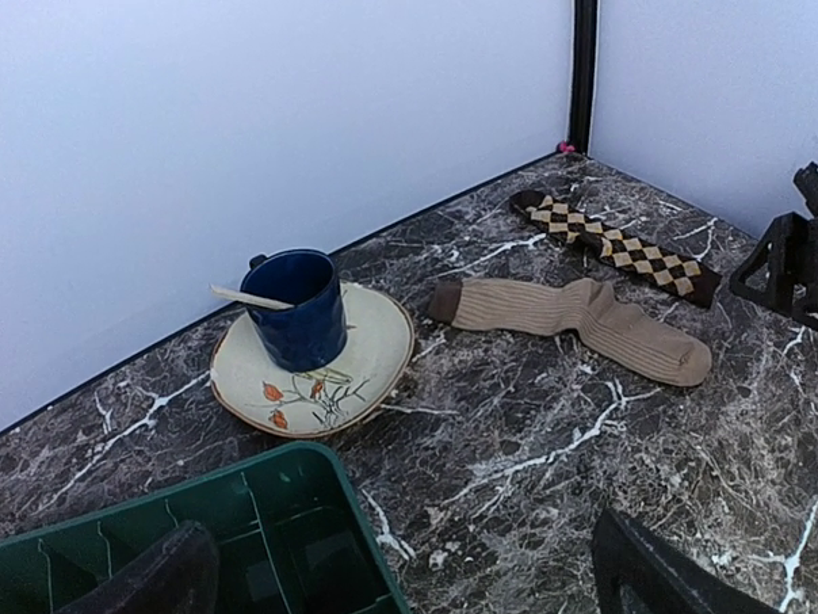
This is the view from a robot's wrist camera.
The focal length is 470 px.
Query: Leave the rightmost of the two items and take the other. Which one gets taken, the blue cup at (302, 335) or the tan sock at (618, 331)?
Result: the blue cup
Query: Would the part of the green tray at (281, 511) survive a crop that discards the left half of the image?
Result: no
